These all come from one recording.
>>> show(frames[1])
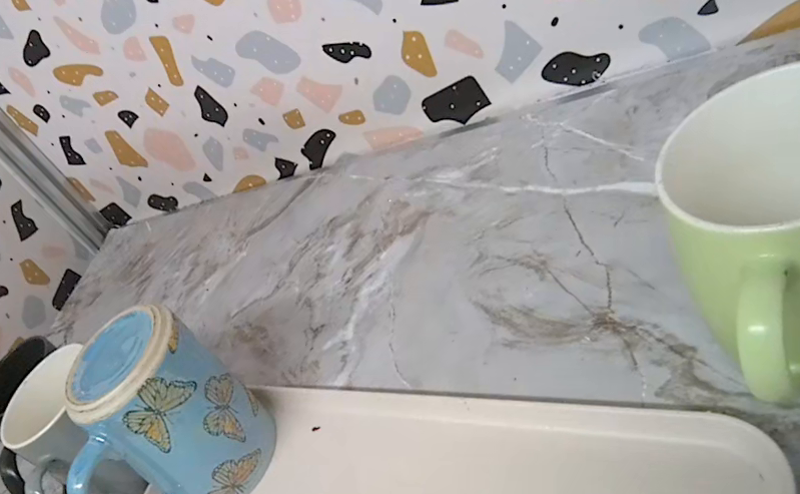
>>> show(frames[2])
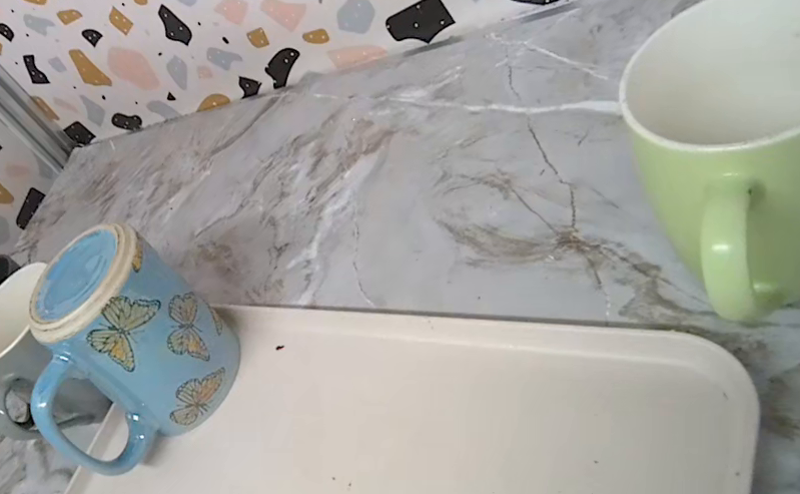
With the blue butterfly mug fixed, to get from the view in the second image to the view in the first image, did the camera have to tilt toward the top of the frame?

yes

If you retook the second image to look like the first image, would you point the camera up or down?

up

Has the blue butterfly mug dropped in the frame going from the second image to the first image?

yes

